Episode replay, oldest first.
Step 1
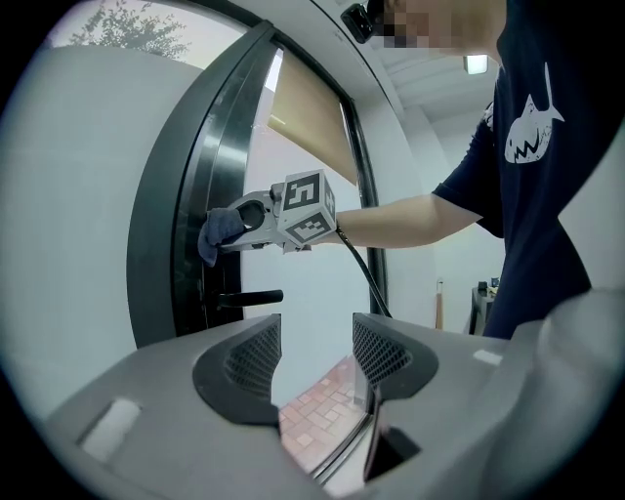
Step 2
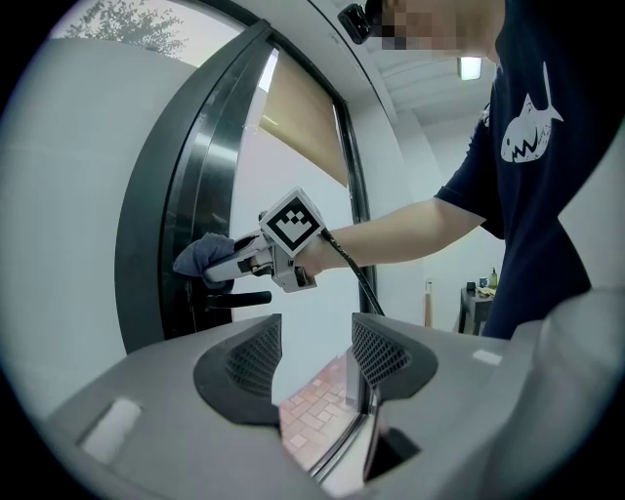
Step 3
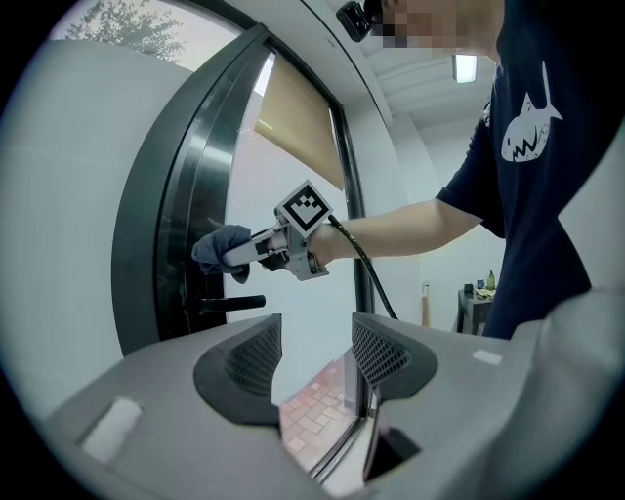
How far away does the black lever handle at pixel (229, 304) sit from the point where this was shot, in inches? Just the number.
9.1
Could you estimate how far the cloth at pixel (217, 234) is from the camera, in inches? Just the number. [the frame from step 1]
7.4
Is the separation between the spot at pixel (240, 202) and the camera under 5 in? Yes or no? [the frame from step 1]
No.
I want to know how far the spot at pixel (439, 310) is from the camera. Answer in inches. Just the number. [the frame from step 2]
35.2
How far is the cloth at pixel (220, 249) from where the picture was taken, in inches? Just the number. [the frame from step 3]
8.1
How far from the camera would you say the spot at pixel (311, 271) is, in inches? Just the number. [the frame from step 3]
9.6
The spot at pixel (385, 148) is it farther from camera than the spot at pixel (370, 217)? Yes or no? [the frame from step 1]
Yes.
